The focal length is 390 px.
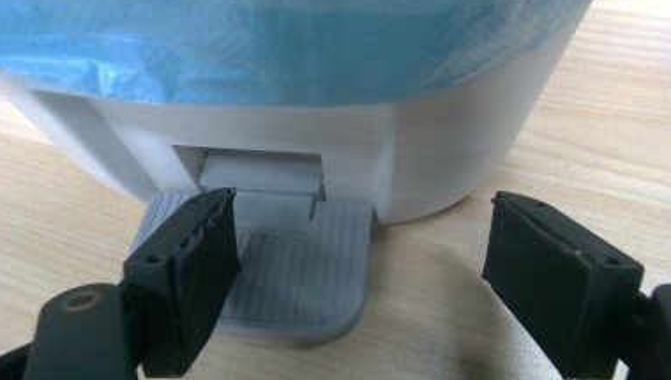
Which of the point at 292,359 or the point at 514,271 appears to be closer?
the point at 514,271

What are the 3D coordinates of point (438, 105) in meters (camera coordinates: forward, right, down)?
(0.077, 0.021, -0.017)

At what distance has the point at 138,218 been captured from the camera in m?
0.133

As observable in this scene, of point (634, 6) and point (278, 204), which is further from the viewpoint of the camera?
point (634, 6)

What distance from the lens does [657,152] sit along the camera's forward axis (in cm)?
13.9

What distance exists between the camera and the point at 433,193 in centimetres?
11.0

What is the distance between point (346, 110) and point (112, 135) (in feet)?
0.221

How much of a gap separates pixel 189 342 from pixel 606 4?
230 mm

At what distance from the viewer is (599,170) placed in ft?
0.445

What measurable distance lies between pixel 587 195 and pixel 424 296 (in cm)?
6.7

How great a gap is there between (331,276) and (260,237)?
0.080 feet

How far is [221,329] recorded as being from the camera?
0.105 meters

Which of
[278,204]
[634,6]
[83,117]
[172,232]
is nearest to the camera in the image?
[172,232]

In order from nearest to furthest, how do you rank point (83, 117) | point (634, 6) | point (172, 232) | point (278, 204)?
point (172, 232) → point (83, 117) → point (278, 204) → point (634, 6)

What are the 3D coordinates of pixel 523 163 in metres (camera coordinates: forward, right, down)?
(0.139, 0.067, -0.010)

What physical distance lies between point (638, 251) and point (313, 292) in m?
0.100

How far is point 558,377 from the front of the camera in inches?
3.98

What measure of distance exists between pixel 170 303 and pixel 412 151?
0.195 feet

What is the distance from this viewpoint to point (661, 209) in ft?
0.415

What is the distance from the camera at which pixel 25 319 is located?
0.116 m

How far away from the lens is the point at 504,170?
0.137m

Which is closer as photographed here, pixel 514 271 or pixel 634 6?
pixel 514 271

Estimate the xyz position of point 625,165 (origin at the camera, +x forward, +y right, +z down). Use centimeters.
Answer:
(13.6, 10.2, -0.9)
